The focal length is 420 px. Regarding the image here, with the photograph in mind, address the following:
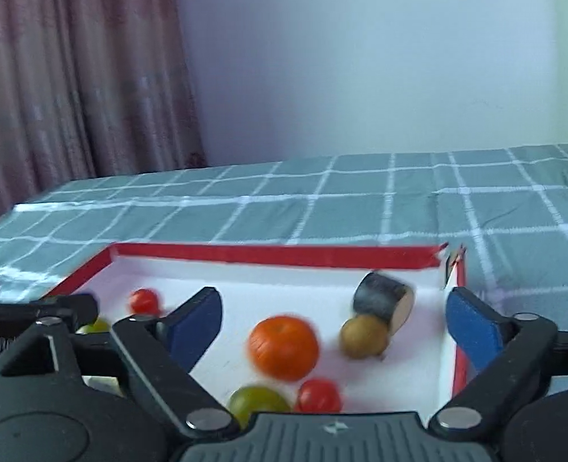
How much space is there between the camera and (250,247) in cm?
35.6

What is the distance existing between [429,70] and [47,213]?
3.086 ft

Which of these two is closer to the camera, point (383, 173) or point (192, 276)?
point (192, 276)

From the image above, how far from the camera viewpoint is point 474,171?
0.522m

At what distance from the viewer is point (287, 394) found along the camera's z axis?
0.805ft

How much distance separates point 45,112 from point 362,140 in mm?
872

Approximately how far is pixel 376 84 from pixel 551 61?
47.7cm

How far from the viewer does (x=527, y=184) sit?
1.500 feet

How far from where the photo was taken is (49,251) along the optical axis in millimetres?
498

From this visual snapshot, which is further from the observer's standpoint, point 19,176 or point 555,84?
point 19,176

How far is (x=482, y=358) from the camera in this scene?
3.81 inches

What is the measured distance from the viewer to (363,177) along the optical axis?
57.3 centimetres

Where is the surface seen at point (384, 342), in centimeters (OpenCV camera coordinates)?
(6.0, 6.9, 25.2)

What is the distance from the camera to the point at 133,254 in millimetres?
399

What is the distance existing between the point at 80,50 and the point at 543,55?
1217mm

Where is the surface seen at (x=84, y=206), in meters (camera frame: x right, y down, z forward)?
(-0.323, -0.033, 0.636)

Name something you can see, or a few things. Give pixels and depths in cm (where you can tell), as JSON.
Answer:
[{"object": "green fruit", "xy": [256, 402]}, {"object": "cherry tomato", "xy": [320, 395], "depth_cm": 21.3}]

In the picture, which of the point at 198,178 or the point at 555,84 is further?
the point at 555,84
